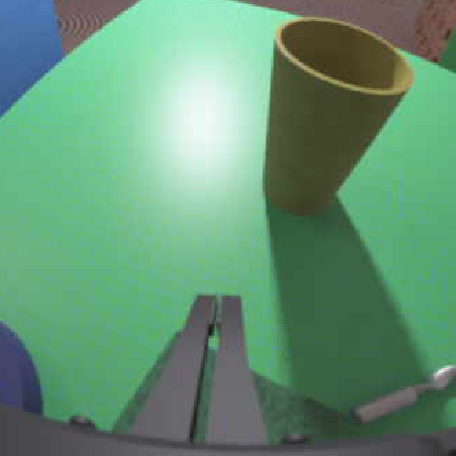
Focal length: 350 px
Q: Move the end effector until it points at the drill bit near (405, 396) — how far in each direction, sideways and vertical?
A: right by 95 millimeters, down by 86 millimeters
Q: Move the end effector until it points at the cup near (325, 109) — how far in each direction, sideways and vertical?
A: right by 43 millimeters, up by 56 millimeters
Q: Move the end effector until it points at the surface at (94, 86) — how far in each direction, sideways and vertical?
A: left by 137 millimeters, up by 75 millimeters
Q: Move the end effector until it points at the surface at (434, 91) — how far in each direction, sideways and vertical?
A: right by 232 millimeters, up by 76 millimeters
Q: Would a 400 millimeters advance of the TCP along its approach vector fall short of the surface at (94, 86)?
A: no
